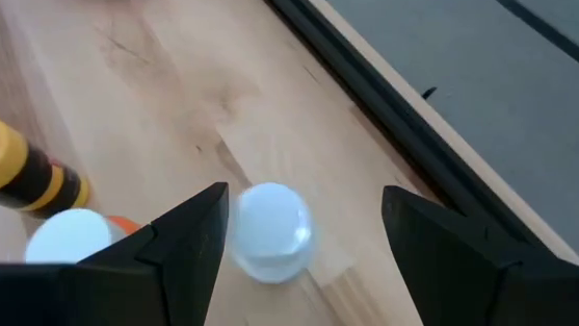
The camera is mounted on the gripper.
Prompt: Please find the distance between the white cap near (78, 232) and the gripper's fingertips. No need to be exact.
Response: My estimate: 3 inches.

